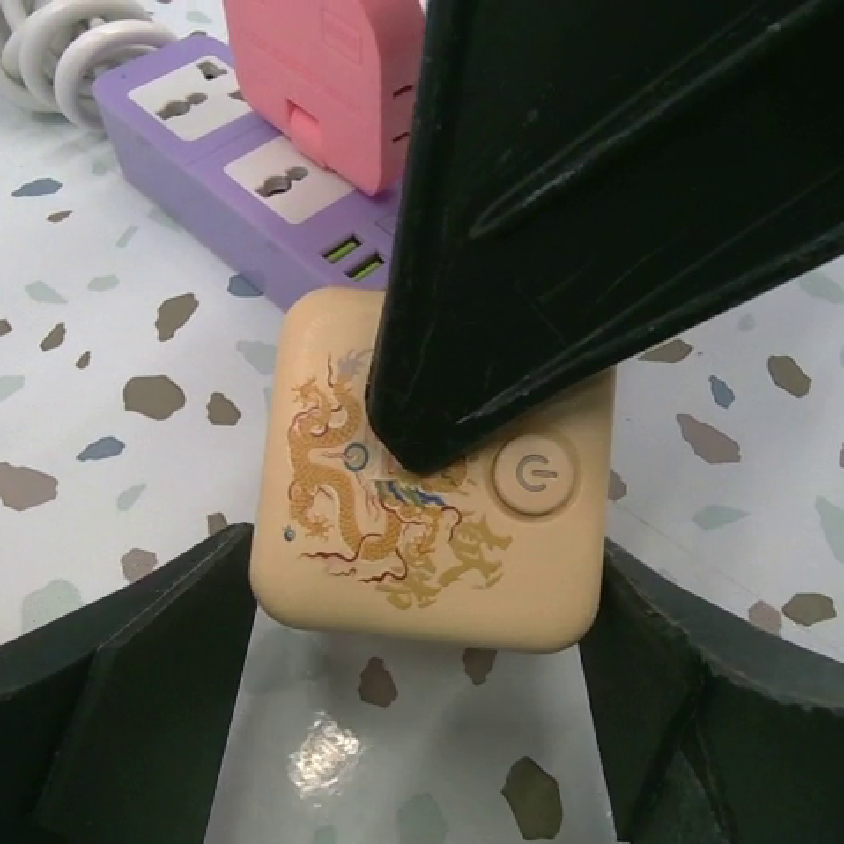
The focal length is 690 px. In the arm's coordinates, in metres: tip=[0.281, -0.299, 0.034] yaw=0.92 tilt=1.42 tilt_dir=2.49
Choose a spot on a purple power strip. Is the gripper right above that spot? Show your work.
Purple power strip: at (277, 219)
Where the gripper would land: (413, 541)
Error right in the picture ~ -0.041 m
Error up in the picture ~ 0.094 m
Picture right, in the arm's axes = (cos(yaw), sin(yaw)) = (cos(0.92), sin(0.92)) = (0.606, 0.796)
Picture up, in the arm's axes = (-sin(yaw), cos(yaw)) = (-0.796, 0.606)
Move = error right * picture right + error up * picture up = -0.041 * (0.606, 0.796) + 0.094 * (-0.796, 0.606) = (-0.100, 0.024) m
Goal = tip + move = (0.281, -0.299) + (-0.100, 0.024) = (0.181, -0.275) m
Length of the move = sqrt((-0.100)**2 + 0.024**2) = 0.103 m
Lined up (within 0.02 m)? 0.103 >= 0.02, so no
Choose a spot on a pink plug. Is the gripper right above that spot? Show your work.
Pink plug: at (328, 69)
Where the gripper would land: (413, 541)
Error right in the picture ~ -0.024 m
Error up in the picture ~ 0.109 m
Picture right, in the arm's axes = (cos(yaw), sin(yaw)) = (cos(0.92), sin(0.92)) = (0.606, 0.796)
Picture up, in the arm's axes = (-sin(yaw), cos(yaw)) = (-0.796, 0.606)
Move = error right * picture right + error up * picture up = -0.024 * (0.606, 0.796) + 0.109 * (-0.796, 0.606) = (-0.101, 0.047) m
Goal = tip + move = (0.281, -0.299) + (-0.101, 0.047) = (0.180, -0.252) m
Length of the move = sqrt((-0.101)**2 + 0.047**2) = 0.111 m
Lined up (within 0.02 m)? 0.111 >= 0.02, so no
